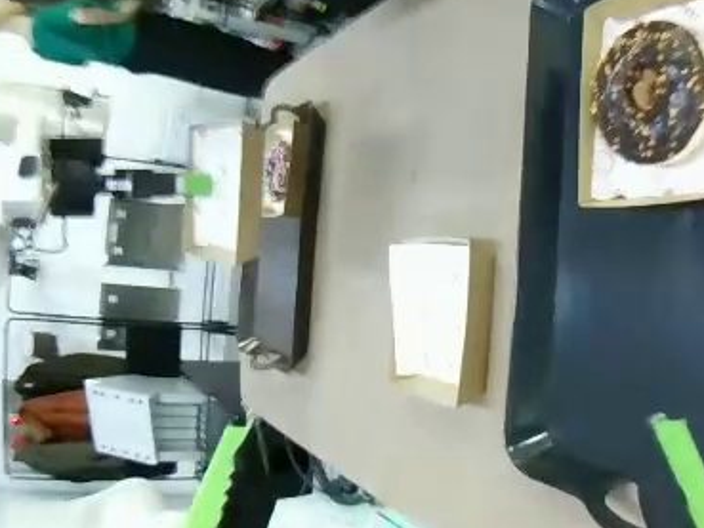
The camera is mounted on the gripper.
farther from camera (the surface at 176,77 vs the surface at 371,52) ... the surface at 176,77
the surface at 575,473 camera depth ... 0.5 m
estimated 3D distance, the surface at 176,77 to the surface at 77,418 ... 2.2 m
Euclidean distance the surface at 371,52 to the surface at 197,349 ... 3.9 m
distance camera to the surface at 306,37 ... 3.5 m
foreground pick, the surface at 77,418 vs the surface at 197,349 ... the surface at 77,418
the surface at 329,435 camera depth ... 0.9 m
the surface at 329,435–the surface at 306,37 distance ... 3.0 m
